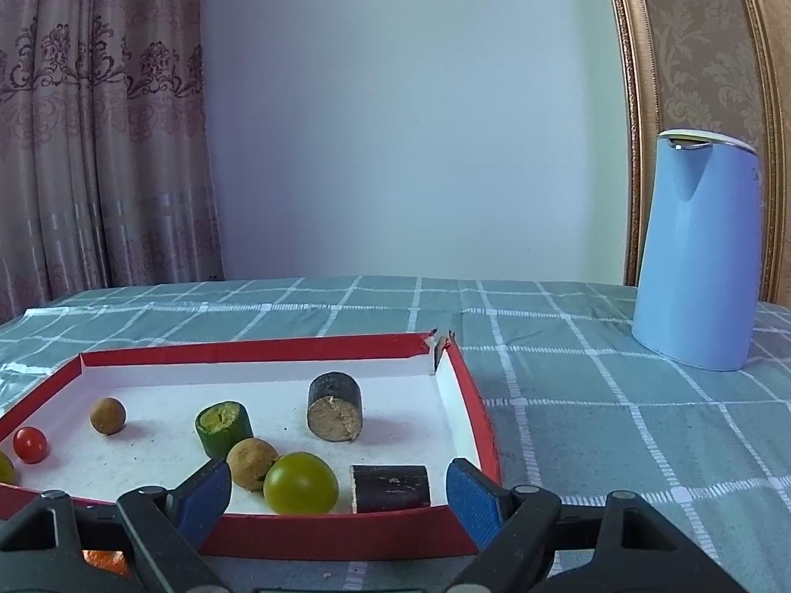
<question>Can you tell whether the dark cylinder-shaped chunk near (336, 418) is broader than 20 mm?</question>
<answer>yep</answer>
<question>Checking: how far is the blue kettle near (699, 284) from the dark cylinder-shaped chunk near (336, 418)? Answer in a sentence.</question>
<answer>They're about 371 mm apart.</answer>
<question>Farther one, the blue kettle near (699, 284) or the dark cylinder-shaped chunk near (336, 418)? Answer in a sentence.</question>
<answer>I'd go with the blue kettle.</answer>
